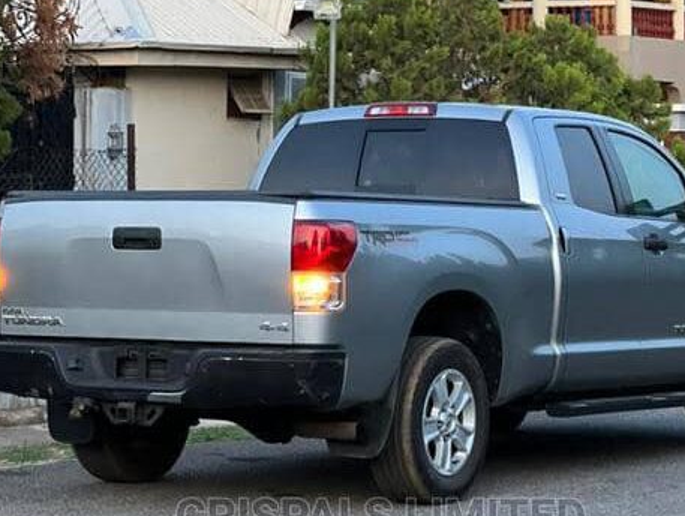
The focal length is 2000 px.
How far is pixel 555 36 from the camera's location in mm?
20012

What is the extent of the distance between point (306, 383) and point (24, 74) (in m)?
7.12

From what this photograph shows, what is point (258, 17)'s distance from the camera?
23.7m

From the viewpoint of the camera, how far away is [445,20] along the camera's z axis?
19723mm

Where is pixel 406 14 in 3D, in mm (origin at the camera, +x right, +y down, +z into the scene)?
(639, -2416, 19824)

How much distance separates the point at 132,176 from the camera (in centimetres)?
1826

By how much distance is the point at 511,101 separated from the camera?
1955 centimetres

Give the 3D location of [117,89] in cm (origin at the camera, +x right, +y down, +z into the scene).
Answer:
(-243, -182, 2163)

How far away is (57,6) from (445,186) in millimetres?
5522

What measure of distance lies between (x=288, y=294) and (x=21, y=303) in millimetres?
1496

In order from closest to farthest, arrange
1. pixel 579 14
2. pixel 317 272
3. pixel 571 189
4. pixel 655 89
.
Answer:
pixel 317 272, pixel 571 189, pixel 655 89, pixel 579 14

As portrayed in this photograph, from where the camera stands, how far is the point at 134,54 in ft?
69.7

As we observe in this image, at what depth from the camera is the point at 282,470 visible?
440 inches

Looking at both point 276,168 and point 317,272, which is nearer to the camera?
point 317,272

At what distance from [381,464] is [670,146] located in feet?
42.0

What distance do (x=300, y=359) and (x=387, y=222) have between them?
848 mm

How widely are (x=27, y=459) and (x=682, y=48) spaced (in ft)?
104

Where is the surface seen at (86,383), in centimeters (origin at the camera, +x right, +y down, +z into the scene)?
(-120, 59, 941)

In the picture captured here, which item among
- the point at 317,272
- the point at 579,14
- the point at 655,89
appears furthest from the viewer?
the point at 579,14

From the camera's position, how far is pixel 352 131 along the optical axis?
36.7 ft

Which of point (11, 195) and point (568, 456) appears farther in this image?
point (568, 456)

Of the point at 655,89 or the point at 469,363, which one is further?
the point at 655,89

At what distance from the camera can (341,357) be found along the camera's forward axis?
8.92m
